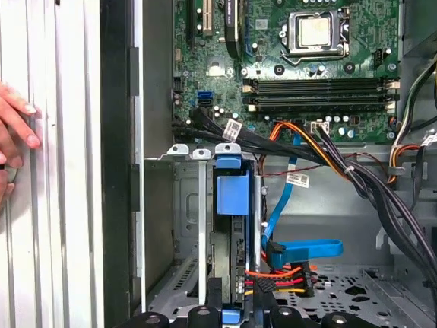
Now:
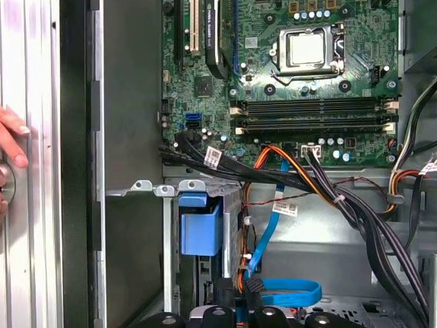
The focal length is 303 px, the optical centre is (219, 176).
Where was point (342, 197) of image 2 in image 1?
[352, 168]
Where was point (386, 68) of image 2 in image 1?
[388, 51]
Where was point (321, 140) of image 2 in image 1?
[328, 117]
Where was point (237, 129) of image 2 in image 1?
[250, 106]
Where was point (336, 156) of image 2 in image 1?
[341, 133]
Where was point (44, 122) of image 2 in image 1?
[48, 101]
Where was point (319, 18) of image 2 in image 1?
[326, 3]
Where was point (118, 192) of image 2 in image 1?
[154, 156]
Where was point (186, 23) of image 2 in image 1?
[198, 2]
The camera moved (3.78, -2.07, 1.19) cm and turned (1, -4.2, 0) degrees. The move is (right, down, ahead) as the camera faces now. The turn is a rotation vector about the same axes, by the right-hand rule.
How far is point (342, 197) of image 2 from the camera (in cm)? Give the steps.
Same point in image 1: (352, 168)
Lens distortion: small
Corrected for the turn = (352, 168) rotated by (-1, 4.2, 0) degrees = (379, 173)
Shift in x = 379 - 342 = 37 px
Pixels from centre = 379 - 219 = 160 px
Depth = (focal length * move right - pixels from centre * move ahead) / shift = (303 * 3.78 - 160 * 1.19) / 37 = (1145.34 - 190.4) / 37 = 954.94 / 37 = 25.8 cm
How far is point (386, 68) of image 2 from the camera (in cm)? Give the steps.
Same point in image 1: (388, 51)
Lens distortion: small
Corrected for the turn = (388, 51) rotated by (-1, 4.2, 0) degrees = (417, 52)
Shift in x = 417 - 386 = 31 px
Pixels from centre = 417 - 219 = 198 px
Depth = (focal length * move right - pixels from centre * move ahead) / shift = (303 * 3.78 - 198 * 1.19) / 31 = (1145.34 - 235.62) / 31 = 909.72 / 31 = 29.3 cm
